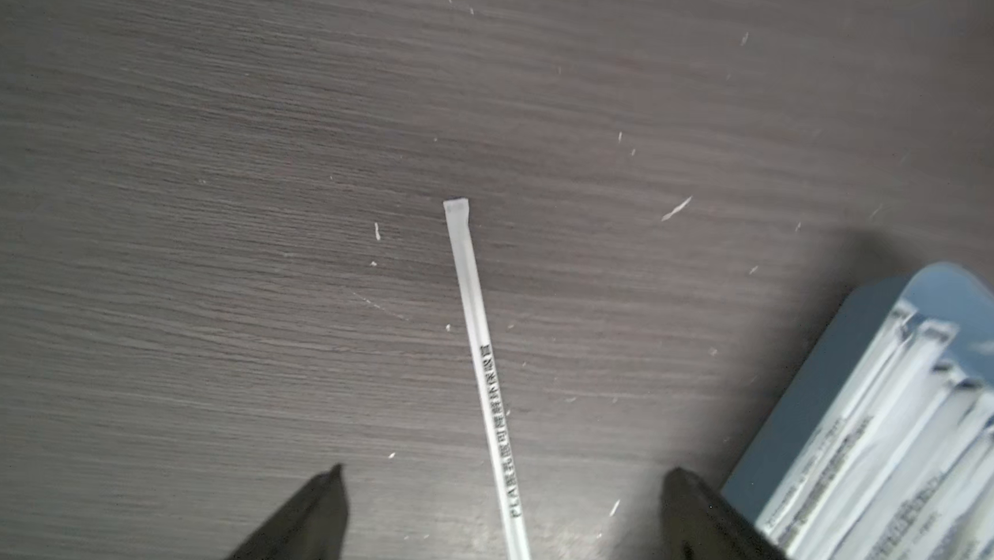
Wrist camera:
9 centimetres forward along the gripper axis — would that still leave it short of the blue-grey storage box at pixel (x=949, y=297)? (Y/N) Y
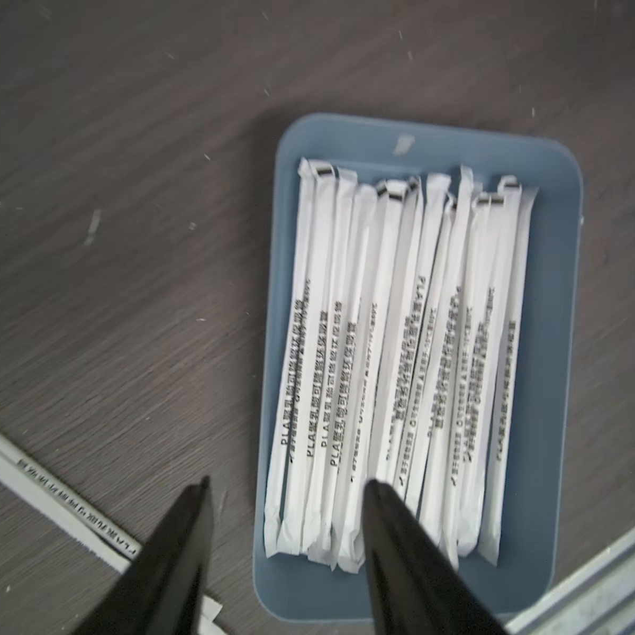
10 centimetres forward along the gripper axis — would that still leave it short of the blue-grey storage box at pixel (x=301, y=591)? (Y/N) N
